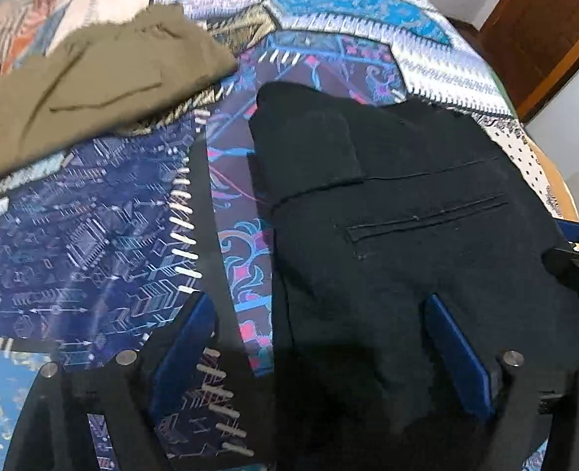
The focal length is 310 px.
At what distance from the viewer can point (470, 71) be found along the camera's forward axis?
326 millimetres

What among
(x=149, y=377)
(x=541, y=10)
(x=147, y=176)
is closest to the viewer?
(x=149, y=377)

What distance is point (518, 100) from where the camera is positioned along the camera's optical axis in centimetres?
134.1

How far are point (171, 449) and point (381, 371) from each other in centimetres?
9.7

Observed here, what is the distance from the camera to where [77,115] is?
204mm

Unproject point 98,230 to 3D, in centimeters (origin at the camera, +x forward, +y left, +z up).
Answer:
(17.4, 12.8, 0.1)

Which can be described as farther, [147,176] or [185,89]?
[185,89]

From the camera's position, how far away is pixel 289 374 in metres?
0.118

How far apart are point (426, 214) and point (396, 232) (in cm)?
2.1

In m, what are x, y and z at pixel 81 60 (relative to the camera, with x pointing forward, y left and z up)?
(0.219, 0.221, 0.171)

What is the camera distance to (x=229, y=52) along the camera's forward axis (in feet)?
0.764

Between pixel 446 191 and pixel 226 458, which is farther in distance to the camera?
pixel 446 191

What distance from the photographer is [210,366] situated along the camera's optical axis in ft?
0.408

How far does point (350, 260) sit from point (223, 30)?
31.3 cm

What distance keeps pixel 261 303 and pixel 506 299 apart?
12.0cm

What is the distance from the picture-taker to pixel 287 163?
137mm

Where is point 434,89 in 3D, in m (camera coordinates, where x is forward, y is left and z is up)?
(0.284, -0.161, 0.163)

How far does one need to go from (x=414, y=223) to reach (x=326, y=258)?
4.6cm

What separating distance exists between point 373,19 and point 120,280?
36.4 cm

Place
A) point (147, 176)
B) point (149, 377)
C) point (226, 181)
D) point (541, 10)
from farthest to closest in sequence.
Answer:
point (541, 10) > point (147, 176) > point (226, 181) > point (149, 377)

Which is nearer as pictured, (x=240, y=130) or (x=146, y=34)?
(x=240, y=130)

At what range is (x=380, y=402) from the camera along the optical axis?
95 millimetres

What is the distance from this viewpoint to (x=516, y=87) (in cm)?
135.2
